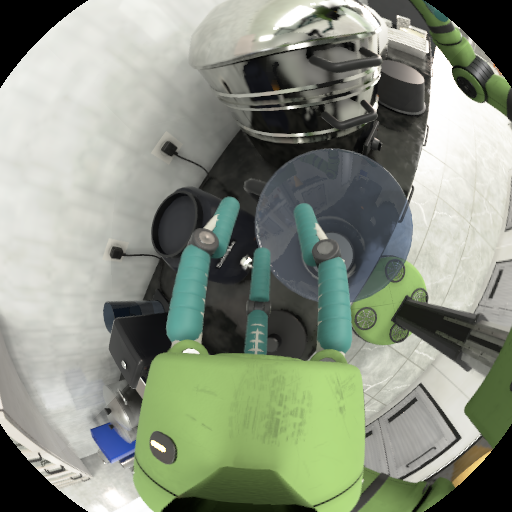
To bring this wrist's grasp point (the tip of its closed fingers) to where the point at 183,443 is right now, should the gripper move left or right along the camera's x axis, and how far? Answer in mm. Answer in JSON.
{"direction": "left", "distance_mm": 21}

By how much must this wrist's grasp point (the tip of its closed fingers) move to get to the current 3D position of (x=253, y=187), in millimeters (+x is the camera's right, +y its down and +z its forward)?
(-9, -70, 92)

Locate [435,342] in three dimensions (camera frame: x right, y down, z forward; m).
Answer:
(0.615, 0.296, 0.365)

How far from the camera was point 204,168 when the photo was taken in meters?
0.568

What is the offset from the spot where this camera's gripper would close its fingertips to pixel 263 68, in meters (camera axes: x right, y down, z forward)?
(0.005, -0.256, 0.039)

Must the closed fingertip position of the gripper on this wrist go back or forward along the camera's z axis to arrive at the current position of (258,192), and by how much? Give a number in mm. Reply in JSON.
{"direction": "forward", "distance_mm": 89}

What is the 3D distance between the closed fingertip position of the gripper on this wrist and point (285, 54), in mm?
258

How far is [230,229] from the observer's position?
4.03 inches

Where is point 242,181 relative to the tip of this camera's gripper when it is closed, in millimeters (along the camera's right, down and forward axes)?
(-49, -222, 426)

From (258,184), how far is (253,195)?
0.136 feet

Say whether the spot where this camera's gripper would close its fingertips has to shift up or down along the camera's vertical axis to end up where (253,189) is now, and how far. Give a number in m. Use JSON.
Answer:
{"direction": "up", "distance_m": 0.068}

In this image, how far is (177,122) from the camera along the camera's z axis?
40.5 centimetres

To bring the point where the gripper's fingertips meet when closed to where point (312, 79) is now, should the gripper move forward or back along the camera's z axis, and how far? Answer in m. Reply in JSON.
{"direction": "forward", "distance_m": 0.049}

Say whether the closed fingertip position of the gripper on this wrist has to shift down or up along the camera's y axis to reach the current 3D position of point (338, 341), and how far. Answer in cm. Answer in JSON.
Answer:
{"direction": "down", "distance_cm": 4.5}

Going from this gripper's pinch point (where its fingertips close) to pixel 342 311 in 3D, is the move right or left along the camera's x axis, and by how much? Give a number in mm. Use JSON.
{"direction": "right", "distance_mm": 26}

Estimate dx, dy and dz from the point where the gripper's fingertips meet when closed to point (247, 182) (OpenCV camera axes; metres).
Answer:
(-0.017, -0.081, 0.100)

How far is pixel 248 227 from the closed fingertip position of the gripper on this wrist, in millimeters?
280

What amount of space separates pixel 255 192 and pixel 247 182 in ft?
0.066

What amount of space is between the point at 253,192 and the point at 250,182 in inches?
0.54

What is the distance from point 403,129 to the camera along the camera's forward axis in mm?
362
